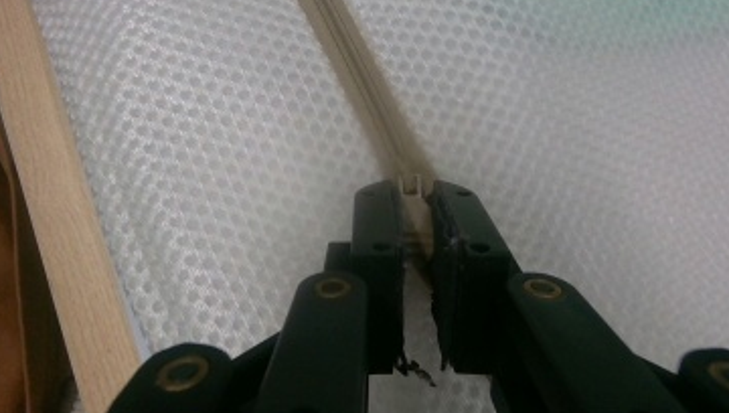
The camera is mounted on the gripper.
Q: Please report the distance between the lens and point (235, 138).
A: Estimated at 11 cm.
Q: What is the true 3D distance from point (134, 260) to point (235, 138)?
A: Approximately 4 cm.
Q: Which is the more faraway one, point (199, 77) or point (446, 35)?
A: Point (446, 35) is further away.
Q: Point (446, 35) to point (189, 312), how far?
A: Just about 11 cm.
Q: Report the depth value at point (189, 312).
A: Close to 10 cm.
